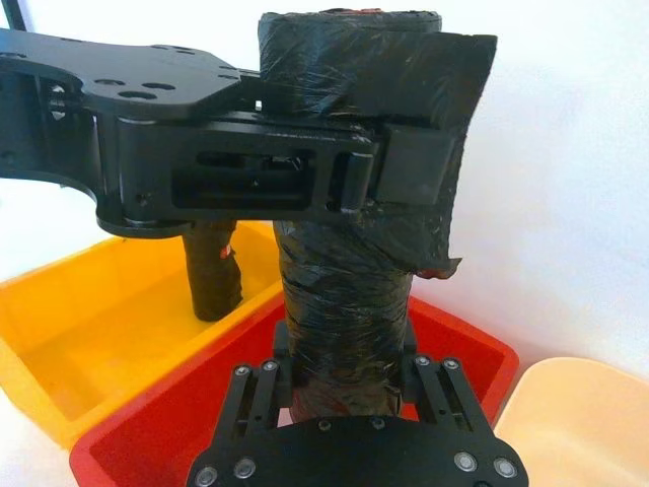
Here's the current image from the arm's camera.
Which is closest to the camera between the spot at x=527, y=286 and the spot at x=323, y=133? spot at x=323, y=133
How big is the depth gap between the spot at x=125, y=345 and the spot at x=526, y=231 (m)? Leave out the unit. 0.098
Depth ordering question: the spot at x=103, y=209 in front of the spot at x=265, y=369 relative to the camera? yep
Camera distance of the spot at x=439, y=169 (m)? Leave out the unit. 0.093
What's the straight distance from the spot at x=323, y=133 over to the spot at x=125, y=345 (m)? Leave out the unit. 0.346
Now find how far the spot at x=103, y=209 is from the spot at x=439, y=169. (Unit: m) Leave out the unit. 0.073
